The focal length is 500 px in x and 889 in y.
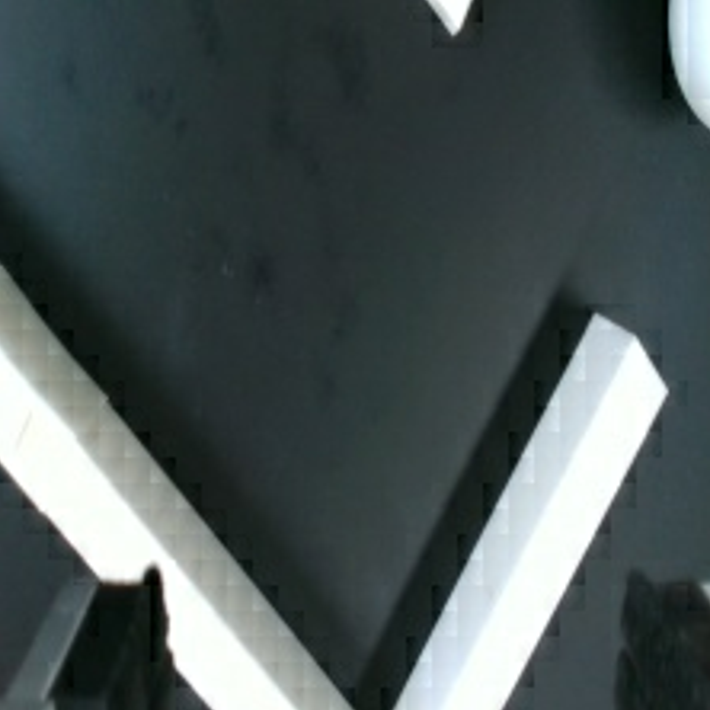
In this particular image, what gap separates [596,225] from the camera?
0.23m

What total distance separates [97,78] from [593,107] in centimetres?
20.5

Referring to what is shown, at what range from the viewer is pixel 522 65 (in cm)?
21.4

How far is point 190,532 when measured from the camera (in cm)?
21.1

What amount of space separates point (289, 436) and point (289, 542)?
0.092 ft

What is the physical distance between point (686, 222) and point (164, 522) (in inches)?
9.36

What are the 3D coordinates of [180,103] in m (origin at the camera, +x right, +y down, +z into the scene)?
(-0.070, -0.057, 0.203)

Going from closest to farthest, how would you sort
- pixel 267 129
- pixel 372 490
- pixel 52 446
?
1. pixel 52 446
2. pixel 267 129
3. pixel 372 490

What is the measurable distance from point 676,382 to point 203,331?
0.22 metres

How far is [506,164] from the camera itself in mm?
218

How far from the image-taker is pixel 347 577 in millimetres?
234

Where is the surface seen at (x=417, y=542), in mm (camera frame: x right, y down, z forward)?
(29, 49, 235)

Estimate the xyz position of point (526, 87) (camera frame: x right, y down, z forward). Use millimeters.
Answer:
(73, -64, 215)

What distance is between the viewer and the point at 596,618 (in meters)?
0.25

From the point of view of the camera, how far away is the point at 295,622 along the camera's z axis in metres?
0.23

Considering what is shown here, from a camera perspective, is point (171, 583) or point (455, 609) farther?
point (455, 609)

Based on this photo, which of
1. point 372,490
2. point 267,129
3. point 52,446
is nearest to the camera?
point 52,446

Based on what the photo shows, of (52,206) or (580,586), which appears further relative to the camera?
(580,586)

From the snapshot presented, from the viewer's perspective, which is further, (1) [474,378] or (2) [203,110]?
(1) [474,378]

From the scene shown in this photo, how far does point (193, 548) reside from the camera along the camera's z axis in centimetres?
20.7

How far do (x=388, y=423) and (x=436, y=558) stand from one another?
0.04 meters

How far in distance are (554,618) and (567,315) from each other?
0.276ft

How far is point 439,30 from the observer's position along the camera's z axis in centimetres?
20.9
